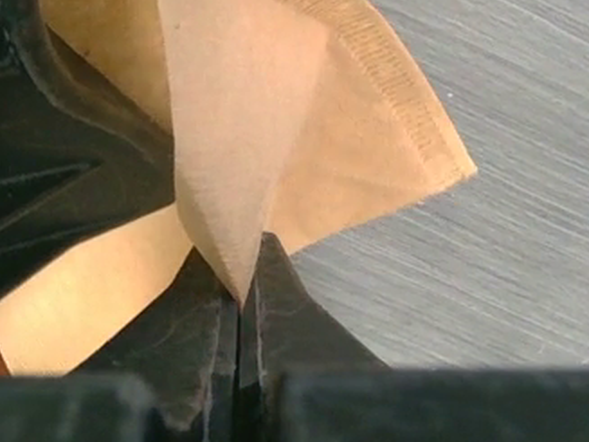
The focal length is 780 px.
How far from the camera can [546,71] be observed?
1.490ft

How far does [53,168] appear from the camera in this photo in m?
0.120

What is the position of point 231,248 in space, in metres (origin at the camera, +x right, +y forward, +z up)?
(-0.009, 0.114, -0.004)

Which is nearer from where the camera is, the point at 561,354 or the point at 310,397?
the point at 310,397

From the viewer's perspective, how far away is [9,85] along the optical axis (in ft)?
0.311

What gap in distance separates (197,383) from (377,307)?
1.175 feet

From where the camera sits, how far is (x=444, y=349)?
1.426 feet

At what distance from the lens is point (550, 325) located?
0.444 metres

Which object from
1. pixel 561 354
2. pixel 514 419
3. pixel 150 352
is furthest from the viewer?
pixel 561 354

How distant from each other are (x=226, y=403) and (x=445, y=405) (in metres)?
0.050

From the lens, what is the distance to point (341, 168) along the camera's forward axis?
0.487ft

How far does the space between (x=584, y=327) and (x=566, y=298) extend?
0.73 inches

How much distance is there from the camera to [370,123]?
146 millimetres

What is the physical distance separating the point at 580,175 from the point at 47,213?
1.255ft

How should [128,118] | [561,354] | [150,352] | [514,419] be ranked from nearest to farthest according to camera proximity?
[514,419] < [150,352] < [128,118] < [561,354]

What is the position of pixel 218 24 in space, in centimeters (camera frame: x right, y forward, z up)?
(-1.1, 11.2, 2.9)

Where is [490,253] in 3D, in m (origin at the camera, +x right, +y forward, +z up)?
(0.109, 0.442, -0.017)

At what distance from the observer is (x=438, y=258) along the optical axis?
1.436 feet

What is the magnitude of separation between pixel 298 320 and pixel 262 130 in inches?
1.24

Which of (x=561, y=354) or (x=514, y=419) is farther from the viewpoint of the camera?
(x=561, y=354)

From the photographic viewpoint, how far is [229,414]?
8.4 centimetres

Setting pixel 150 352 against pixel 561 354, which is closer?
pixel 150 352
